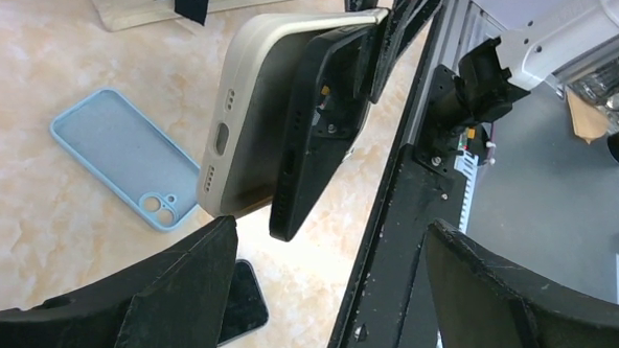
- With respect to the gripper, is the phone near (247,312) located on the left or on the right?
= left
- What distance along the pointing axis separates the jaws from the phone near (247,312), in mm? Digits only.
= 74
- What is the fingertip distance to the light blue case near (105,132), in mm? Digits only.
= 339
